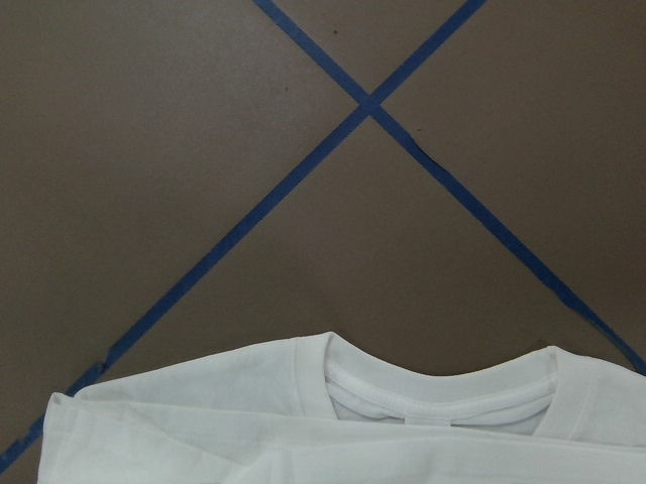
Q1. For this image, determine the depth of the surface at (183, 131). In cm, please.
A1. 33.7 centimeters

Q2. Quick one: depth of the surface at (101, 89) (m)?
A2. 0.348 meters

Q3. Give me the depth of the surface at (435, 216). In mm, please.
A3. 323 millimeters

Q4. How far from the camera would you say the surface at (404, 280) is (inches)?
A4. 12.5 inches

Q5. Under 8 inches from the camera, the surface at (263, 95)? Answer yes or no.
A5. No

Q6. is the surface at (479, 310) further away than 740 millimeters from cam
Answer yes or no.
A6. No

